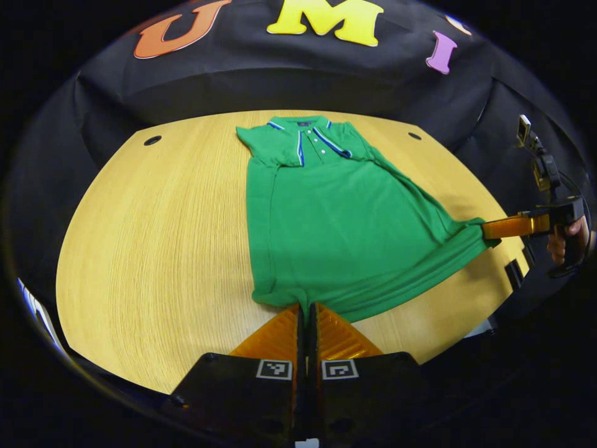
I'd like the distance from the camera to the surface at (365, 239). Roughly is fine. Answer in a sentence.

The distance from the camera to the surface at (365, 239) comes out to 0.25m.

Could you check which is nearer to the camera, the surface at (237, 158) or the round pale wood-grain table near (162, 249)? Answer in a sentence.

Between the surface at (237, 158) and the round pale wood-grain table near (162, 249), the lens is nearest to the round pale wood-grain table near (162, 249).

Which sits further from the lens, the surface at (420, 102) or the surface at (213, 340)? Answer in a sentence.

Of the surface at (213, 340) and the surface at (420, 102), the camera is farther from the surface at (420, 102).

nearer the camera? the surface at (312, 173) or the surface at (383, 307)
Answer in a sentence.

Depth-wise, of the surface at (312, 173) and the surface at (383, 307), the nearer is the surface at (383, 307).

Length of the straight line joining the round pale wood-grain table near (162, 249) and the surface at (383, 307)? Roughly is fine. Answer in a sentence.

Between the round pale wood-grain table near (162, 249) and the surface at (383, 307), the distance is 0.28m.

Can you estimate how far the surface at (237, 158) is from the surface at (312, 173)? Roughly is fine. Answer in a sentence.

In the real scene, the surface at (312, 173) and the surface at (237, 158) are separated by 0.14m, point to point.

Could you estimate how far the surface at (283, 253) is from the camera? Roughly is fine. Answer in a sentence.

Along the camera's viewing axis, the surface at (283, 253) is 0.23m out.

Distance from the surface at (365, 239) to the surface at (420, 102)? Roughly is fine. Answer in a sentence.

The straight-line distance between the surface at (420, 102) and the surface at (365, 239) is 0.65m.

